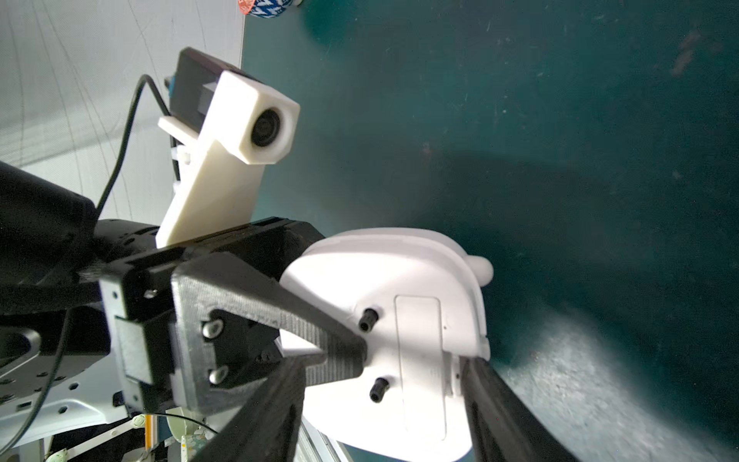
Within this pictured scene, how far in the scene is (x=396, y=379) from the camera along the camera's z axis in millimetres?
98

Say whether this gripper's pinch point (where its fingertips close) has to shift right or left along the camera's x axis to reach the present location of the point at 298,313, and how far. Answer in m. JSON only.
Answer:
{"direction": "left", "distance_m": 0.030}

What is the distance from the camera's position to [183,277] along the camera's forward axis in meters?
0.101

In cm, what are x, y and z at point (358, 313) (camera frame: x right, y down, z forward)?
(-0.6, 3.1, 9.9)

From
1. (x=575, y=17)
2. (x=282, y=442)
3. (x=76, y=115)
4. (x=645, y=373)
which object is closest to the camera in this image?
(x=282, y=442)

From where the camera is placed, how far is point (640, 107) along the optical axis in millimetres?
106

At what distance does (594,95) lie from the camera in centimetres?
11.7

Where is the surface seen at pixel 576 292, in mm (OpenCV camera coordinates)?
(93, 28, 119)

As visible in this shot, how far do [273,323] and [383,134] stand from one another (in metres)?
0.160

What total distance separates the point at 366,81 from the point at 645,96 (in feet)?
0.606

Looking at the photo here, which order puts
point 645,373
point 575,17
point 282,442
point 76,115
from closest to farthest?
point 282,442 < point 645,373 < point 575,17 < point 76,115

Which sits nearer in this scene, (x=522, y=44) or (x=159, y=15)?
(x=522, y=44)

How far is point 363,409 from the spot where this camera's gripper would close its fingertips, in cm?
2.2

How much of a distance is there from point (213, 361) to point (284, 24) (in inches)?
16.24

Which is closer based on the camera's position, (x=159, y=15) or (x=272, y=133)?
(x=272, y=133)

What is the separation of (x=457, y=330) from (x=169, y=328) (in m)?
0.118

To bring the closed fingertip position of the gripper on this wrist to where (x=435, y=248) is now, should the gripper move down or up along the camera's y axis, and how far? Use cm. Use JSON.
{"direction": "up", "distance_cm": 4.3}

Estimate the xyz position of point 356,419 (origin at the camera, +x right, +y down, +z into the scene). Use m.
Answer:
(-0.007, 0.075, 0.108)

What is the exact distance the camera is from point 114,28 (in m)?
0.411

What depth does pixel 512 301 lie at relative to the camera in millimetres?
139

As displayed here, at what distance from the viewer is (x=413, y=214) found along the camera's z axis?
18.8cm

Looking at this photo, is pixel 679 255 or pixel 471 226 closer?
pixel 679 255

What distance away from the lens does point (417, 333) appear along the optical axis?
0.305 ft

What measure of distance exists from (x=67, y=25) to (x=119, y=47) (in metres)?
0.056

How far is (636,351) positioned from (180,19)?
67.4cm

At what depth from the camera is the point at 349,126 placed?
0.807 ft

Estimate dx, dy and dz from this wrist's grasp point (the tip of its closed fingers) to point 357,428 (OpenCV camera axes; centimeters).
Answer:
(-0.8, 2.9, 1.4)
